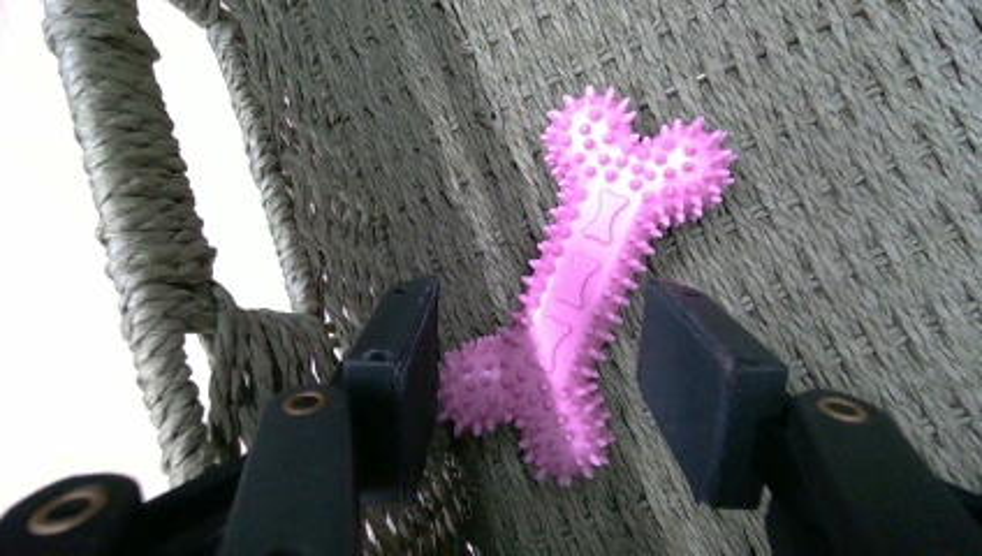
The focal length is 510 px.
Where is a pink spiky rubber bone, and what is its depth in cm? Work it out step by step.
Position in the image: (640, 184)
Edges: (516, 425), (645, 137)
Apparent span = sqrt((645 - 516)^2 + (425 - 137)^2) = 316 px
Physical span ≈ 9.4 cm
Distance = focal length * physical span / apparent span = 510 * 9.4 / 316 = 15.2 cm
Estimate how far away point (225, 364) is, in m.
0.09
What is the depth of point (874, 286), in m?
0.16
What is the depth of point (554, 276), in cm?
15.2
